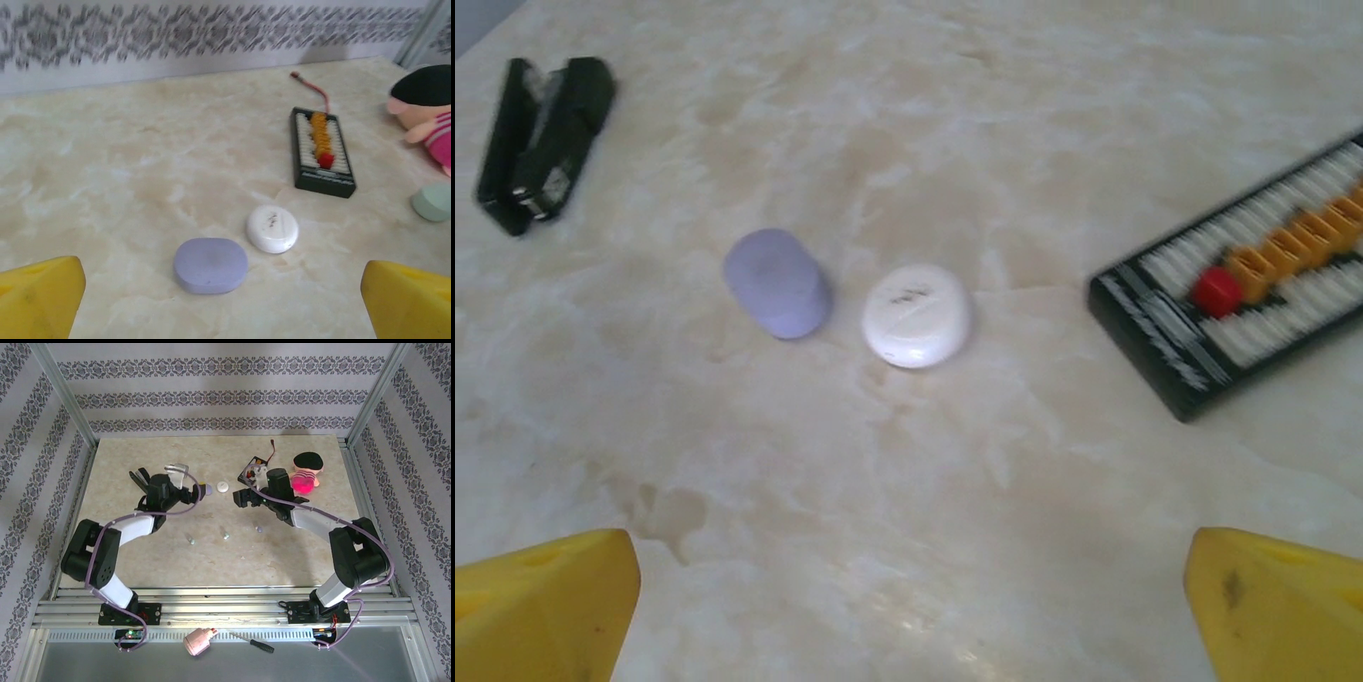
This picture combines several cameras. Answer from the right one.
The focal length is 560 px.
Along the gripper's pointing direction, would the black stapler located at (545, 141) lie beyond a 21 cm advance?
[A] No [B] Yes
[B]
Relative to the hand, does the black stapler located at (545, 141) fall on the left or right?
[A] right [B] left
[B]
